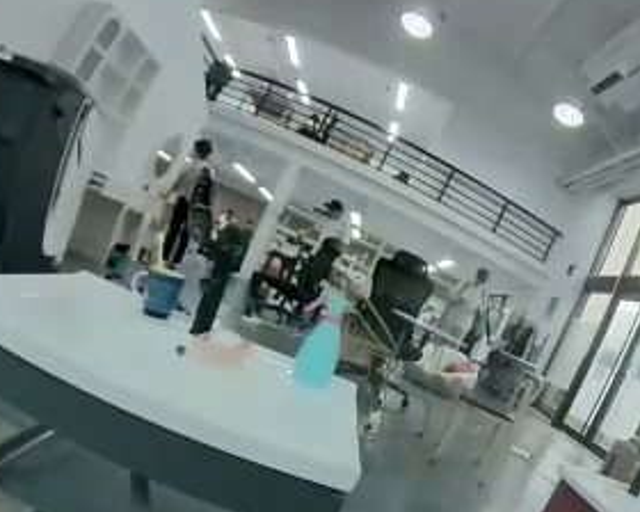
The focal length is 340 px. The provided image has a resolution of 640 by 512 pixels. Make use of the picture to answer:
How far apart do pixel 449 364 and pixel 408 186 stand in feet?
11.422

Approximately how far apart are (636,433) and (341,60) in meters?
7.497

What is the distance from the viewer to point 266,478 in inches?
14.22

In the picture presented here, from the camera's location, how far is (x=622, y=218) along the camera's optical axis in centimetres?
478.8

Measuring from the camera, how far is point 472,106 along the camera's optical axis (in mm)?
5835

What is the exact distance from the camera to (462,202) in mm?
5983

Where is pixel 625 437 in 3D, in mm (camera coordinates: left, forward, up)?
(-3523, 2583, -1976)

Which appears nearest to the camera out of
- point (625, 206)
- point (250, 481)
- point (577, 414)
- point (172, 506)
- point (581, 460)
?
point (250, 481)

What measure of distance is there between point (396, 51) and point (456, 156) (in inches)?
83.10

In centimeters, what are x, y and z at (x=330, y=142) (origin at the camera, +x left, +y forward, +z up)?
(-12.9, 656.5, 203.2)

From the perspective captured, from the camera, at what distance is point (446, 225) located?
5888 millimetres

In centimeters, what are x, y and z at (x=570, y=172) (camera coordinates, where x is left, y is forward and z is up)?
(-456.2, 569.3, 193.5)

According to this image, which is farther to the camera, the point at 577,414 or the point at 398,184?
the point at 398,184

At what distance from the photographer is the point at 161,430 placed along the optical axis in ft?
1.242

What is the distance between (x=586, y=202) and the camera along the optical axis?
213.29 inches

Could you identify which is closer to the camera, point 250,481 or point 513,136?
point 250,481

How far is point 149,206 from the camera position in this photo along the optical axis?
416.2cm

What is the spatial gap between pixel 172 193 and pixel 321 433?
4.817 m

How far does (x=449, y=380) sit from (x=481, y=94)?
509.9 cm

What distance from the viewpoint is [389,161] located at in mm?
6388

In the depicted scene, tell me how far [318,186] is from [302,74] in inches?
86.15

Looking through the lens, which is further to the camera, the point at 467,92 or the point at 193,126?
the point at 467,92

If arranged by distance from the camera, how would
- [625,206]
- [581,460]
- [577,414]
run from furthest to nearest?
[625,206]
[577,414]
[581,460]
